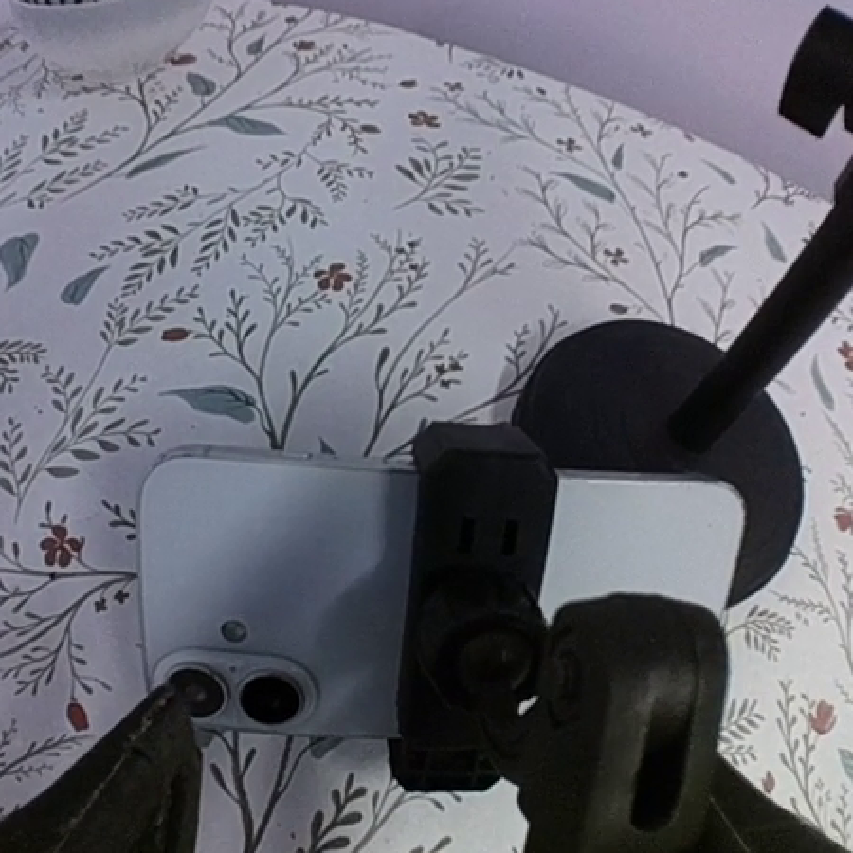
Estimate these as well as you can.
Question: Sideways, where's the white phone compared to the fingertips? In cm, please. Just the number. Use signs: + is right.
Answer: -2.6

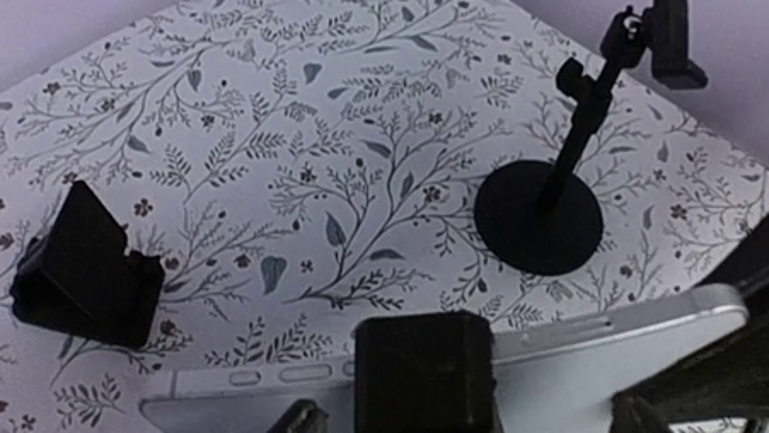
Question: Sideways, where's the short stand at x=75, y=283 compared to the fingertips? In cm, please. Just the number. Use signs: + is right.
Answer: -24.0

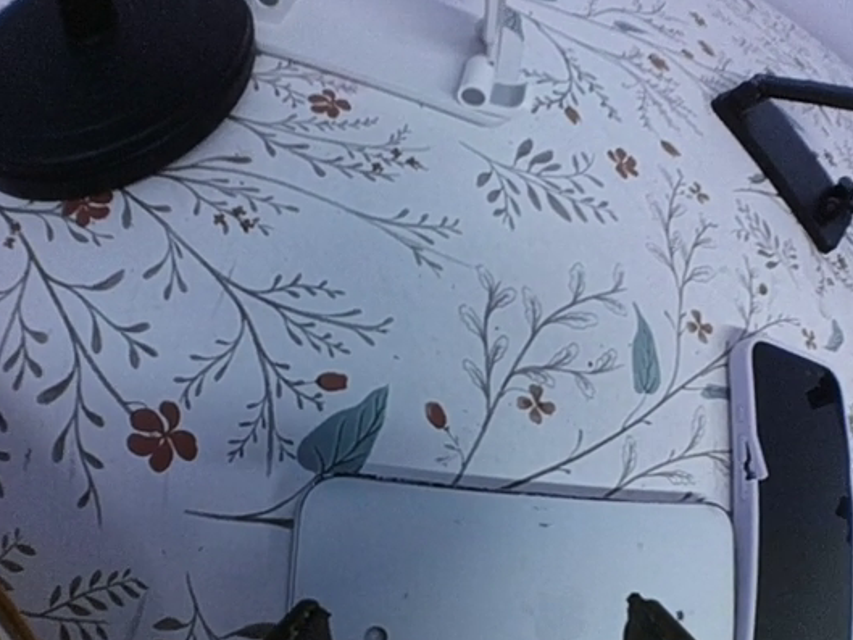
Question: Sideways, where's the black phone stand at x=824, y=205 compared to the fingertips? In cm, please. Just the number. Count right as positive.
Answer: +20.9

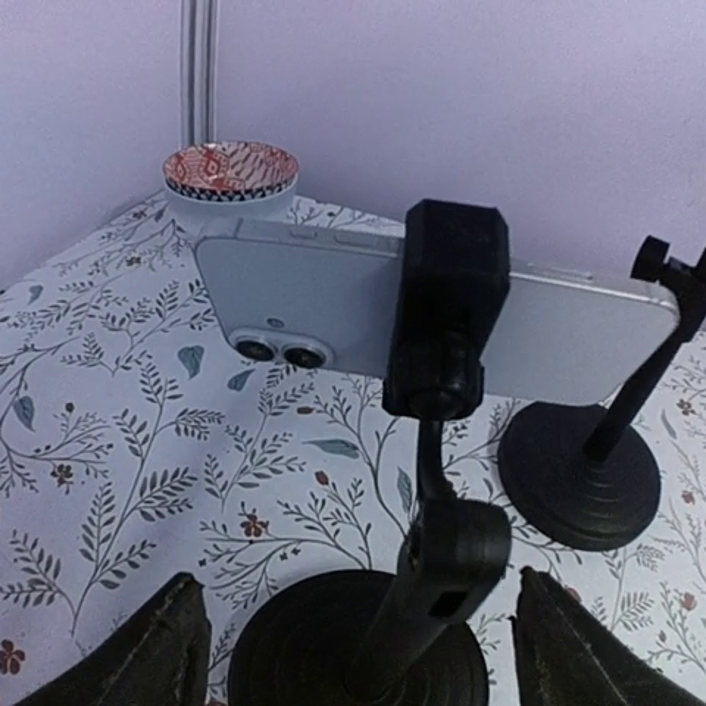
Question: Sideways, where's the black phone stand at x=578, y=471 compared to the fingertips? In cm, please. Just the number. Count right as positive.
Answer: +12.8

